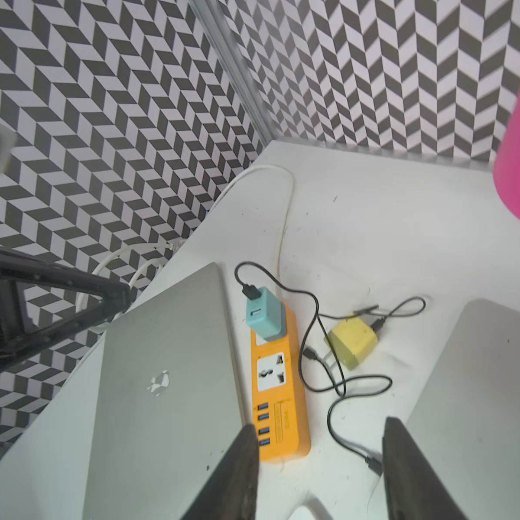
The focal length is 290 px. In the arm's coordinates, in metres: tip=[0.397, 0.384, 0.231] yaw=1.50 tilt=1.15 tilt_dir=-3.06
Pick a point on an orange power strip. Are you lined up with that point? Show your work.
Orange power strip: at (280, 410)
Spot straight below the gripper: (370, 482)
Offset right in the image ≈ -0.078 m
Offset up in the image ≈ 0.055 m
Image right, in the arm's axes = (cos(yaw), sin(yaw)) = (cos(1.50), sin(1.50)) = (0.071, 0.997)
Image up, in the arm's axes = (-sin(yaw), cos(yaw)) = (-0.997, 0.071)
Move = offset right · image right + offset up · image up = -0.078 · (0.071, 0.997) + 0.055 · (-0.997, 0.071) = (-0.060, -0.074) m
Goal = tip + move = (0.397, 0.384) + (-0.060, -0.074) = (0.337, 0.310) m
Length of the move = √((-0.060)² + (-0.074)²) = 0.095 m
Lined up (within 0.02 m)? 0.095 ≥ 0.02, so no
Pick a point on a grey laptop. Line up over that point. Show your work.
Grey laptop: at (170, 417)
Spot straight below the gripper: (370, 482)
Offset right in the image ≈ -0.226 m
Offset up in the image ≈ 0.062 m
Image right, in the arm's axes = (cos(yaw), sin(yaw)) = (cos(1.50), sin(1.50)) = (0.071, 0.997)
Image up, in the arm's axes = (-sin(yaw), cos(yaw)) = (-0.997, 0.071)
Move = offset right · image right + offset up · image up = -0.226 · (0.071, 0.997) + 0.062 · (-0.997, 0.071) = (-0.078, -0.221) m
Goal = tip + move = (0.397, 0.384) + (-0.078, -0.221) = (0.319, 0.163) m
Length of the move = √((-0.078)² + (-0.221)²) = 0.234 m
Lined up already (within 0.02 m)? 0.234 ≥ 0.02, so no
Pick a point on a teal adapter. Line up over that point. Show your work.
Teal adapter: at (265, 309)
Spot straight below the gripper: (370, 482)
Offset right in the image ≈ -0.081 m
Offset up in the image ≈ 0.139 m
Image right, in the arm's axes = (cos(yaw), sin(yaw)) = (cos(1.50), sin(1.50)) = (0.071, 0.997)
Image up, in the arm's axes = (-sin(yaw), cos(yaw)) = (-0.997, 0.071)
Move = offset right · image right + offset up · image up = -0.081 · (0.071, 0.997) + 0.139 · (-0.997, 0.071) = (-0.144, -0.071) m
Goal = tip + move = (0.397, 0.384) + (-0.144, -0.071) = (0.253, 0.313) m
Length of the move = √((-0.144)² + (-0.071)²) = 0.161 m
Lined up already (within 0.02 m)? 0.161 ≥ 0.02, so no
